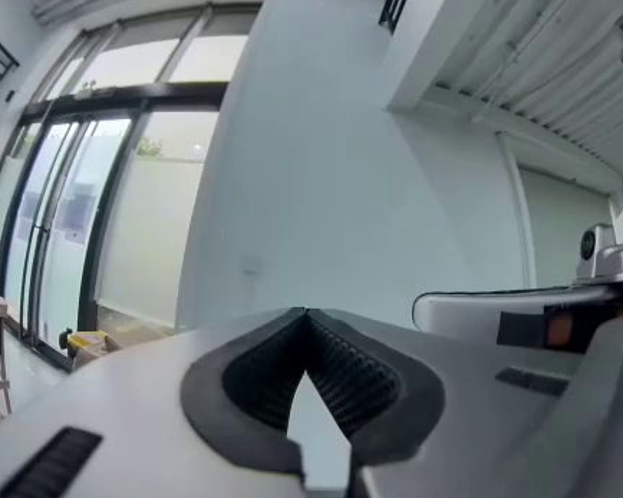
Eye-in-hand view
the point at (x=263, y=125) → the point at (x=368, y=182) length (m) = 0.74
range the point at (x=256, y=32) to the point at (x=310, y=43) (m) = 0.52
the point at (x=263, y=125) z distance from camera (m) = 1.17
shallower of the point at (x=450, y=22) and the point at (x=451, y=106) = point at (x=450, y=22)
lens-to-point at (x=310, y=43) distance (m) = 1.30
